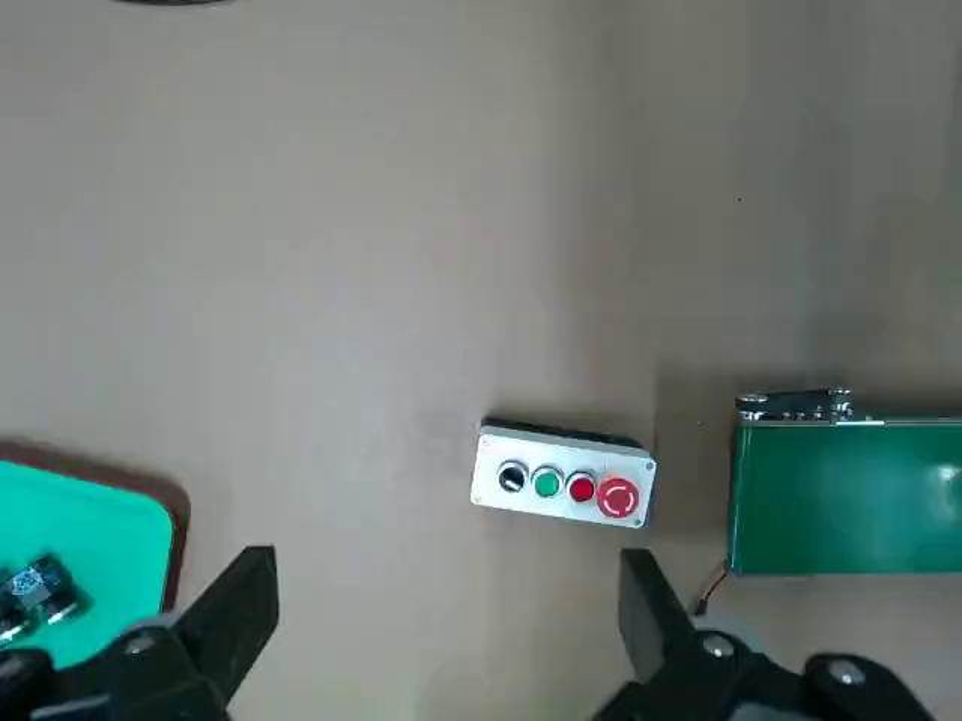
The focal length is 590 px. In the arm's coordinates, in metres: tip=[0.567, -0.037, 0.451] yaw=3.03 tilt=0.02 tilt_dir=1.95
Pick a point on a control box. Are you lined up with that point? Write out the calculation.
Control box: pixel (532, 469)
Going straight down, the gripper lands at: (479, 355)
Gap right in the picture ≈ 0.051 m
Gap up in the picture ≈ -0.101 m
Picture right, in the arm's axes = (cos(yaw), sin(yaw)) = (cos(3.03), sin(3.03)) = (-0.994, 0.111)
Picture up, in the arm's axes = (-sin(yaw), cos(yaw)) = (-0.111, -0.994)
Move = gap right × picture right + gap up × picture up = 0.051 × (-0.994, 0.111) + (-0.101) × (-0.111, -0.994) = (-0.039, 0.106) m
New position = tip + move = (0.567, -0.037) + (-0.039, 0.106) = (0.528, 0.069) m
Length of the move = √((-0.039)² + 0.106²) = 0.113 m
Lined up (within 0.02 m)? 0.113 ≥ 0.02, so no
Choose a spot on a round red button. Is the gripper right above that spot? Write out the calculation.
Round red button: pixel (617, 494)
Going straight down, the gripper lands at: (479, 355)
Gap right in the picture ≈ 0.127 m
Gap up in the picture ≈ -0.120 m
Picture right, in the arm's axes = (cos(yaw), sin(yaw)) = (cos(3.03), sin(3.03)) = (-0.994, 0.111)
Picture up, in the arm's axes = (-sin(yaw), cos(yaw)) = (-0.111, -0.994)
Move = gap right × picture right + gap up × picture up = 0.127 × (-0.994, 0.111) + (-0.120) × (-0.111, -0.994) = (-0.113, 0.133) m
New position = tip + move = (0.567, -0.037) + (-0.113, 0.133) = (0.454, 0.096) m
Length of the move = √((-0.113)² + 0.133²) = 0.175 m
Lined up (within 0.02 m)? 0.175 ≥ 0.02, so no
